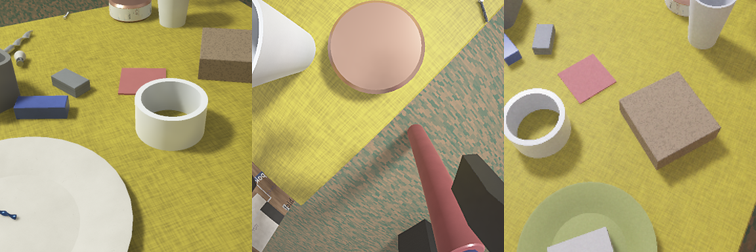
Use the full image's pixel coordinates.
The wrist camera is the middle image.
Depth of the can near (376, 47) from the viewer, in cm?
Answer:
~14 cm.
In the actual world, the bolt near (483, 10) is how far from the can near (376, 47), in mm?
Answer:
~134 mm.
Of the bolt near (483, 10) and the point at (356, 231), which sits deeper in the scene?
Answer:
The point at (356, 231).
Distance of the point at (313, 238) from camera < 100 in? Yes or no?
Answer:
Yes.
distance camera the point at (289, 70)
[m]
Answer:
~0.13 m.
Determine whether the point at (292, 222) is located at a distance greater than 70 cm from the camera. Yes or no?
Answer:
Yes.
